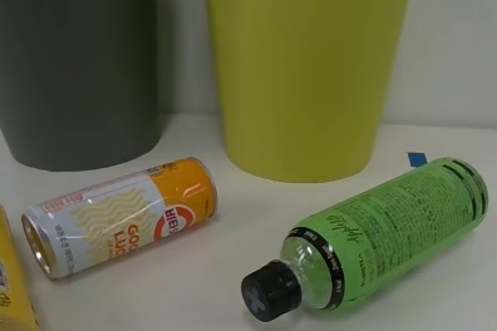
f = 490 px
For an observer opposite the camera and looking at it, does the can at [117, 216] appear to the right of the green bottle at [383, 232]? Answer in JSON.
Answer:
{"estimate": "yes"}
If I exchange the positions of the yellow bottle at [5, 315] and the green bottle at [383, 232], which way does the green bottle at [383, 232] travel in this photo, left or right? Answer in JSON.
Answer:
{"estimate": "left"}
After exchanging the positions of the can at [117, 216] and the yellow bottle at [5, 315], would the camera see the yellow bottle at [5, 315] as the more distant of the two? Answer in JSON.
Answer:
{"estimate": "yes"}
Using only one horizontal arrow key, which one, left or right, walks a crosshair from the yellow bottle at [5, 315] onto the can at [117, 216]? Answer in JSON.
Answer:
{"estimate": "right"}
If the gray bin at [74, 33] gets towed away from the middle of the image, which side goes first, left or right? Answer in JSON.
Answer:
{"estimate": "left"}
